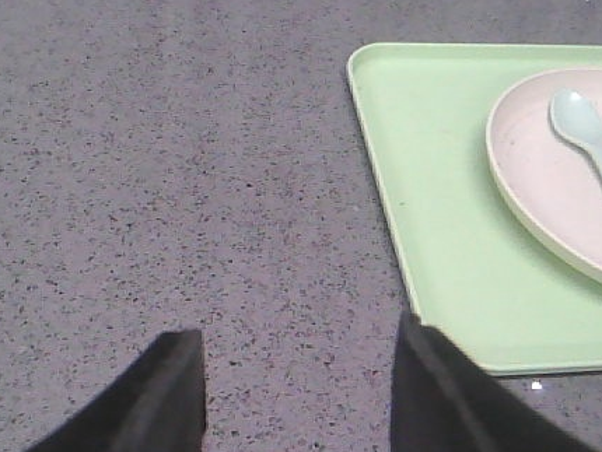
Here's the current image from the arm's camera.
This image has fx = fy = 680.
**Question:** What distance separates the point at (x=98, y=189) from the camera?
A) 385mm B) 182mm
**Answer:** A

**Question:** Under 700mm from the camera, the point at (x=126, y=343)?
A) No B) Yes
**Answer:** B

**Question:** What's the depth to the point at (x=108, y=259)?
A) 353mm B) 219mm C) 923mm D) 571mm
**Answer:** A

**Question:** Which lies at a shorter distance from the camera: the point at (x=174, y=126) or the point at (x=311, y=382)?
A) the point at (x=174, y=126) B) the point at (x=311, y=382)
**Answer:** B

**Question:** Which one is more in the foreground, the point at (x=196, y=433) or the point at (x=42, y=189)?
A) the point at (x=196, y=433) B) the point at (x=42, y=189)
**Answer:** A

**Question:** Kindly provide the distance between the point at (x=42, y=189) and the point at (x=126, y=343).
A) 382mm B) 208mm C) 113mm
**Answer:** C

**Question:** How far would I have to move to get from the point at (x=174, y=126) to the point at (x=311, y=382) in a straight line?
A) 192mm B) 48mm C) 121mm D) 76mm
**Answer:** A

